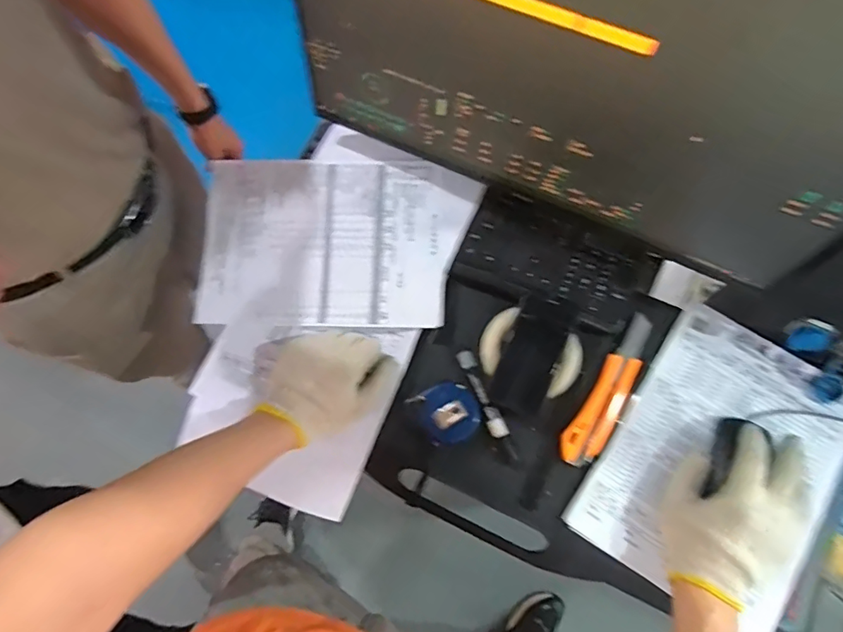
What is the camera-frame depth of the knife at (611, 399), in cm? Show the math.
Edges: (651, 322), (568, 464)
Real size parallel to the image plane ≈ 18.3 cm
Size in the image = √((651 − 568)² + (464 − 322)²) = 164 px
Focal length ≈ 500 px
Distance = focal length × real size / size in the image = 500 × 18.3 / 164 = 55.8 cm
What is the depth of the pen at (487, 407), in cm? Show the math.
Edges: (460, 351), (514, 463)
Real size parallel to the image plane ≈ 14.0 cm
Size in the image = √((514 − 460)² + (463 − 351)²) = 124 px
Distance = focal length × real size / size in the image = 500 × 14.0 / 124 = 56.5 cm
